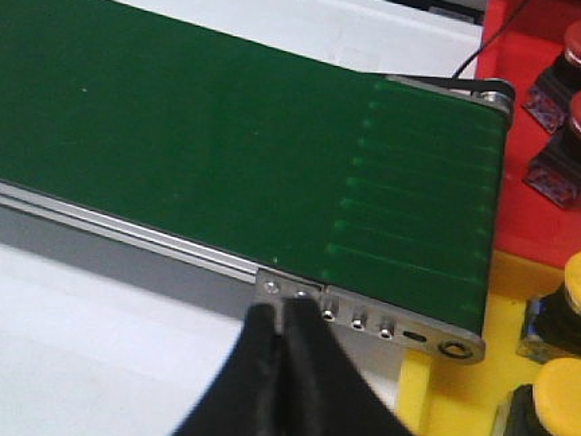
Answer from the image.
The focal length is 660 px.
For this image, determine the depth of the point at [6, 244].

0.392m

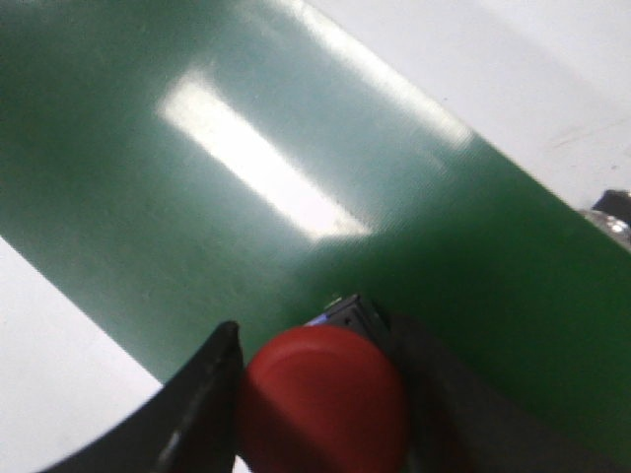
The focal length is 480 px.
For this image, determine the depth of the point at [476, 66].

0.253m

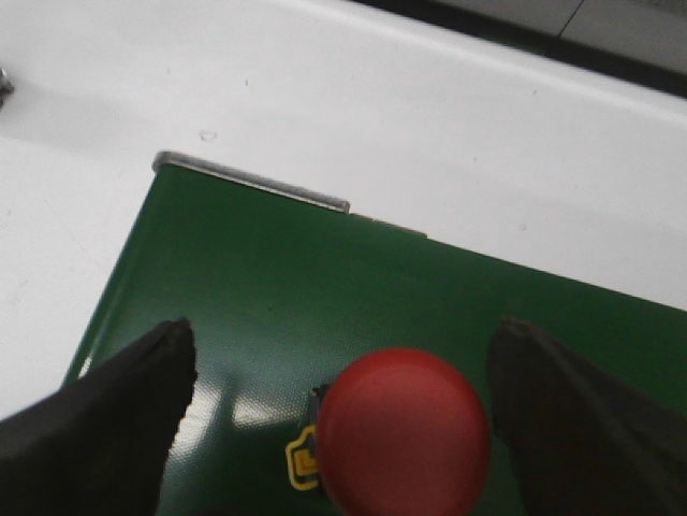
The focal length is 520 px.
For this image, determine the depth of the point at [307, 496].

0.171m

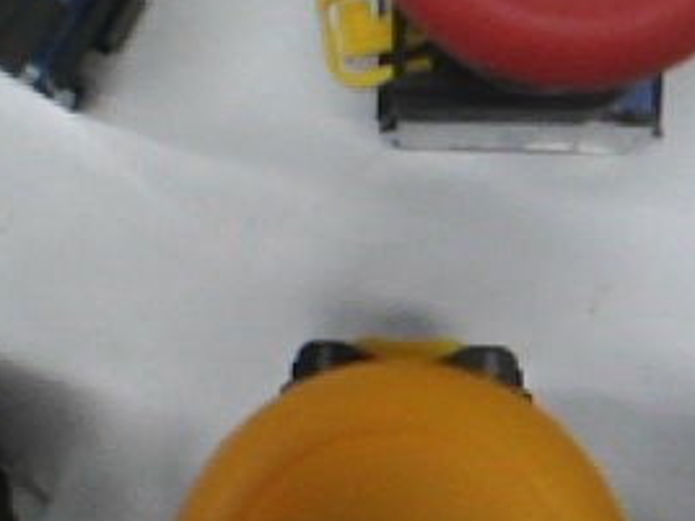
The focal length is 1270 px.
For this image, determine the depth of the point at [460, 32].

0.104m

